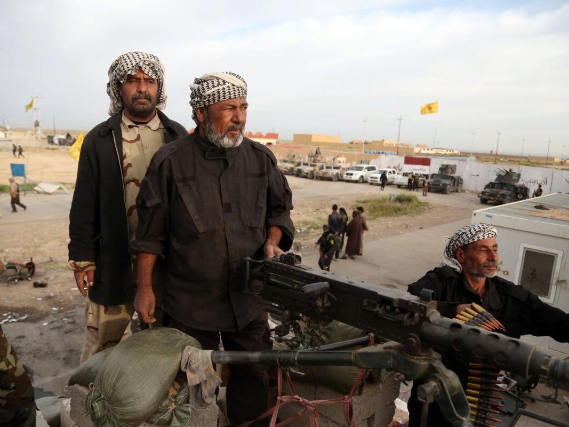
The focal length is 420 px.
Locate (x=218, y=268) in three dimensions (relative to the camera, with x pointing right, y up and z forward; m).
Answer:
(-0.35, -0.29, 2.23)

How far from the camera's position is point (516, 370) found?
1.28 m

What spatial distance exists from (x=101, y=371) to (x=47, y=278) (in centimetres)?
733

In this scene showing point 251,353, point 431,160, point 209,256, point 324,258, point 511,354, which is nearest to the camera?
point 511,354

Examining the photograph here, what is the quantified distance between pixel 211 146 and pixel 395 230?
1434 cm

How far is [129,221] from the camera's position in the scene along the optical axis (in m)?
2.61

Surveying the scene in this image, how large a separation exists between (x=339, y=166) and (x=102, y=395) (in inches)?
1298

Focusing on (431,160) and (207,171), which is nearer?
(207,171)

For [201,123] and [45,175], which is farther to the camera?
[45,175]

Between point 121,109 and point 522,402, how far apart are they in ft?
10.8

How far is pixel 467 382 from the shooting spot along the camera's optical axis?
2272 millimetres

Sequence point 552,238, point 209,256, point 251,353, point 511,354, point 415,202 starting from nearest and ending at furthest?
1. point 511,354
2. point 251,353
3. point 209,256
4. point 552,238
5. point 415,202

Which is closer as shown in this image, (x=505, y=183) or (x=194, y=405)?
(x=194, y=405)

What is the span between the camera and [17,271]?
8139mm

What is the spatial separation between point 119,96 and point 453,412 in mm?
2509

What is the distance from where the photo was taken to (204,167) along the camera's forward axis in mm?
2257

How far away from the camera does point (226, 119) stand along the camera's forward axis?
87.9 inches

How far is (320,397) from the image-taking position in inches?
102

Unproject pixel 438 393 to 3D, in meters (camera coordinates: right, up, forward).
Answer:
(0.49, -0.57, 1.34)

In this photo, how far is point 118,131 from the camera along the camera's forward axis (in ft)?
8.49

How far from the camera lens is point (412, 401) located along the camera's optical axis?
2.59 meters

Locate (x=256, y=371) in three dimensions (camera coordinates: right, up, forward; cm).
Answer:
(-16, -88, 235)

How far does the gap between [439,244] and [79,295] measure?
34.7 ft
